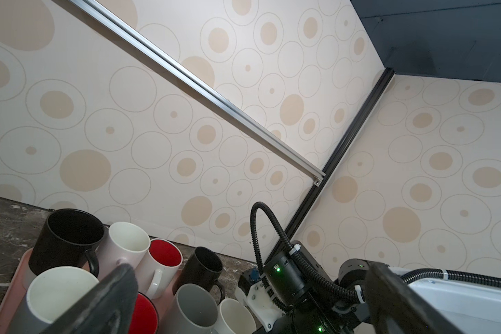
Query: For the white mug @ (157, 269), what's the left/right correction for the gripper? A rough figure will do.
Result: Looks like 18 cm to the left.
Query: For the black cup @ (72, 244), what's the left/right correction for the gripper? A rough figure will do.
Result: Looks like 27 cm to the left.
Query: For the grey mug @ (180, 331), what's the left/right correction for the gripper? A rough figure will do.
Result: Looks like 10 cm to the left.
